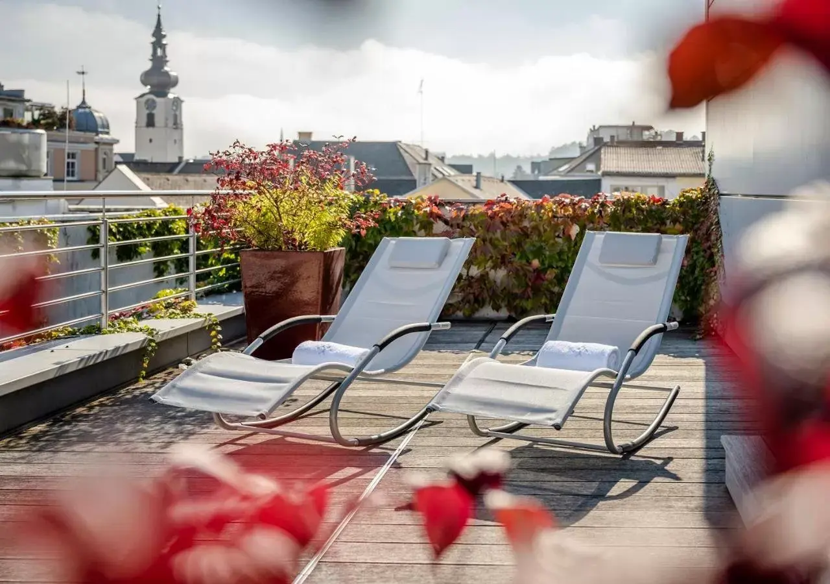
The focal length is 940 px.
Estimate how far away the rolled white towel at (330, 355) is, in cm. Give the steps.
Edge pixels: (293, 351), (366, 354)
True size ≈ 32.8 cm
Size in pixels = √((366 - 293)² + (354 - 351)²) = 73 px
Distance from the camera = focal length · true size / size in pixels = 940 · 32.8 / 73 = 422.4 cm
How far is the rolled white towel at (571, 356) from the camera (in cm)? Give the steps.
Edge pixels: (537, 353), (619, 359)
True size ≈ 34.4 cm
Size in pixels = √((619 - 537)² + (359 - 353)²) = 82 px
Distance from the camera = focal length · true size / size in pixels = 940 · 34.4 / 82 = 394.3 cm
